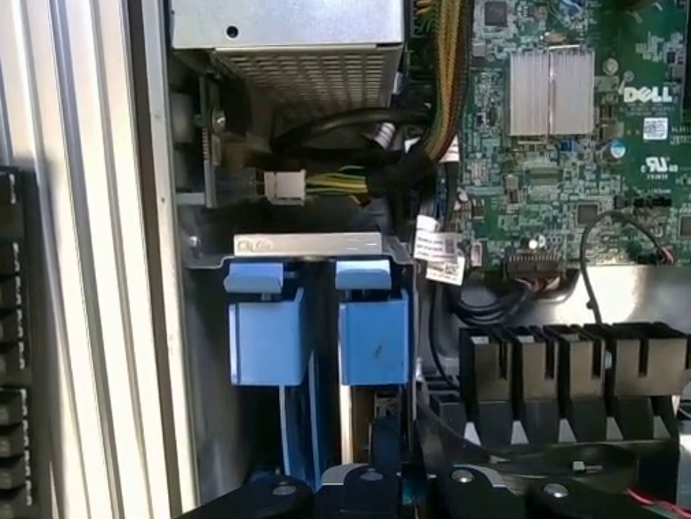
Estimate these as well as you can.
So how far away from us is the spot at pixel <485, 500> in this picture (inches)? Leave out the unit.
3.7
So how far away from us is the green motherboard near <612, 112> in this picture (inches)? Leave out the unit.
11.2
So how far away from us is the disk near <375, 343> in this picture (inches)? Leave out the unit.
6.5
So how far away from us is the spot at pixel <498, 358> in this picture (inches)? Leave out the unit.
9.1
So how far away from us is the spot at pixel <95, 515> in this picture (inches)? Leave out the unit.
14.0
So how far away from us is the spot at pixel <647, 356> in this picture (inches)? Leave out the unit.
8.9
